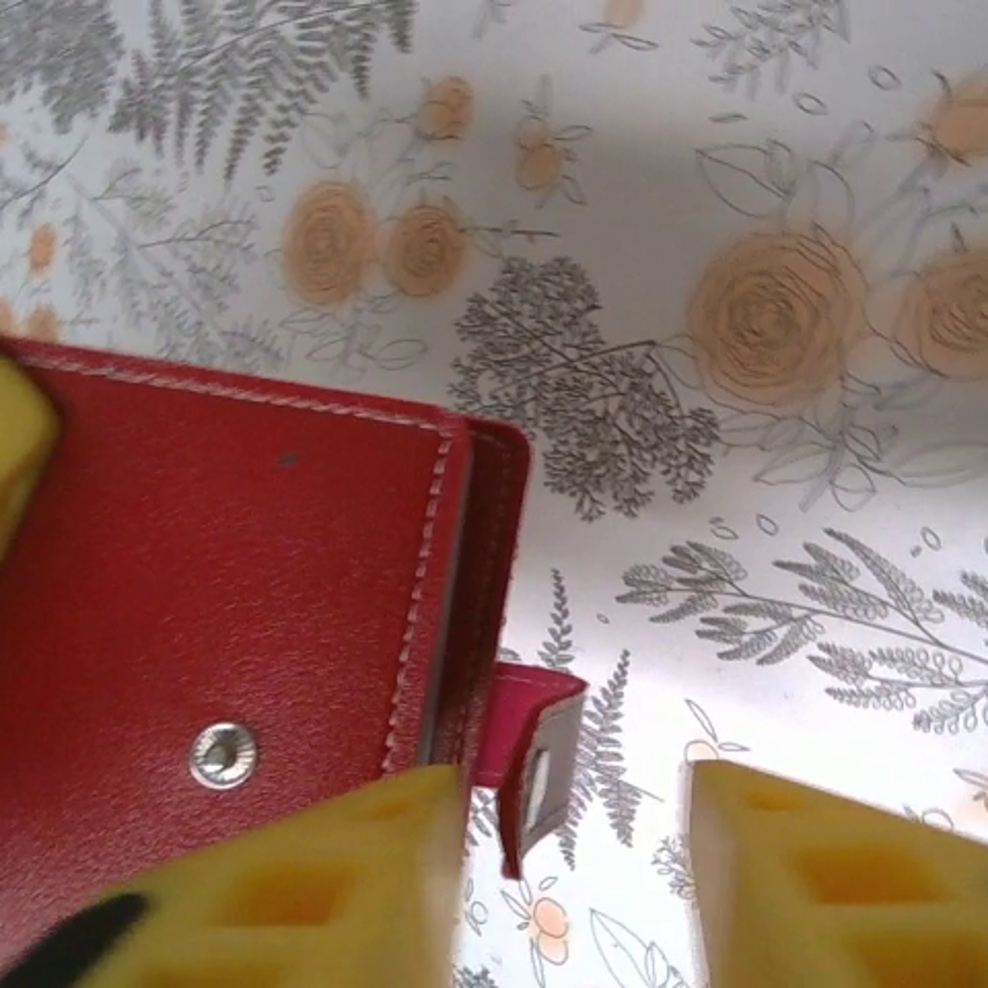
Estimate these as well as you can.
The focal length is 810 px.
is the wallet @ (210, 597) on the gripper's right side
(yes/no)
No

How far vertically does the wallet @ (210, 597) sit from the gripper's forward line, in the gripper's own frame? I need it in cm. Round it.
Up: 1 cm

